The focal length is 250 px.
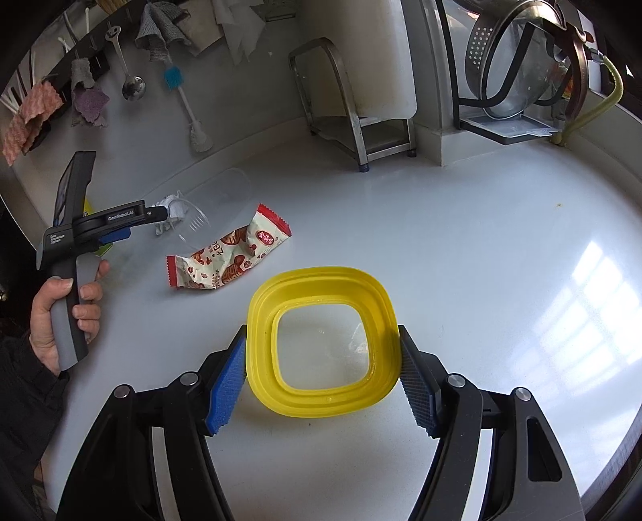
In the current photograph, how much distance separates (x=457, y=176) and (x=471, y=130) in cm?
6.0

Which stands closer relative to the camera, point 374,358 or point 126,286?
point 374,358

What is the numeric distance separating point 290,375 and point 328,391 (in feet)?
0.15

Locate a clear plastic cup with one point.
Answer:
[209,204]

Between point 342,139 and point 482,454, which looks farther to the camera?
point 342,139

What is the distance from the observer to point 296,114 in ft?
1.28

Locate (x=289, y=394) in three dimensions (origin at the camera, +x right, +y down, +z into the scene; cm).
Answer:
(-1.5, 5.5, 10.1)

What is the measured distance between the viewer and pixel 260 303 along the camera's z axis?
11.6 cm

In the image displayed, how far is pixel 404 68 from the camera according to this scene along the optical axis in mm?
131

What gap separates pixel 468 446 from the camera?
0.141 feet

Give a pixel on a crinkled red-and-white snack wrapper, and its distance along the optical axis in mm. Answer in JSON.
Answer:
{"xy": [231, 257], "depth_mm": 206}

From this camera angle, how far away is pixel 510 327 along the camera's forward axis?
0.12m

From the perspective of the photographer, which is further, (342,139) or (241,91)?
(241,91)

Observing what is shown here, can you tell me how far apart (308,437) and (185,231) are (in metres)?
0.30

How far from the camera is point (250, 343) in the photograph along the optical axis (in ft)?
0.35

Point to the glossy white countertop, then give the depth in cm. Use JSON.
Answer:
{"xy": [482, 261], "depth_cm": 15.4}

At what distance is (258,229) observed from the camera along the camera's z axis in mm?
190

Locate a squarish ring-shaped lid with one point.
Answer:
(321, 341)

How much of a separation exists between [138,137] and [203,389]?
48.4 centimetres

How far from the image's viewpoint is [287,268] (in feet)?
0.66

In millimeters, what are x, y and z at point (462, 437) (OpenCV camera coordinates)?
(37, 43, 46)
